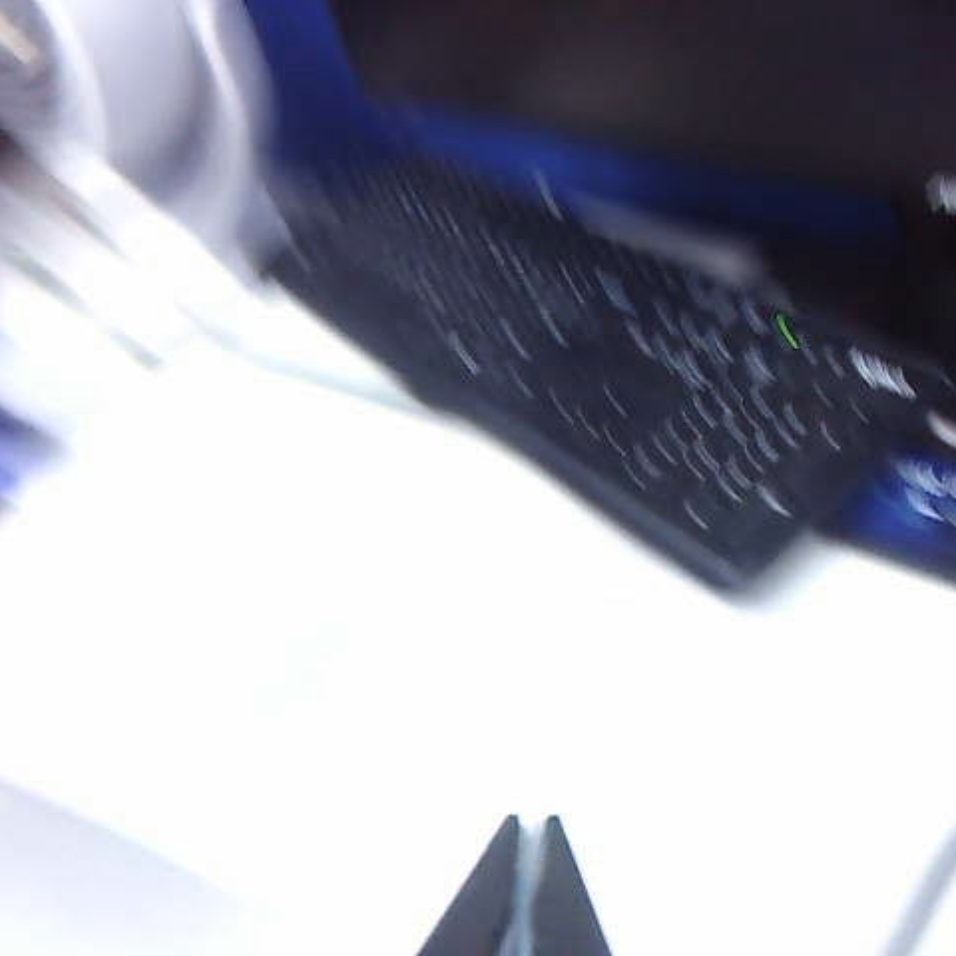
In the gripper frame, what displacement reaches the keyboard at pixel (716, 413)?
2.0in right / 4.8in down / 12.8in forward

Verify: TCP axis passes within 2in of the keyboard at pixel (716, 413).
nope

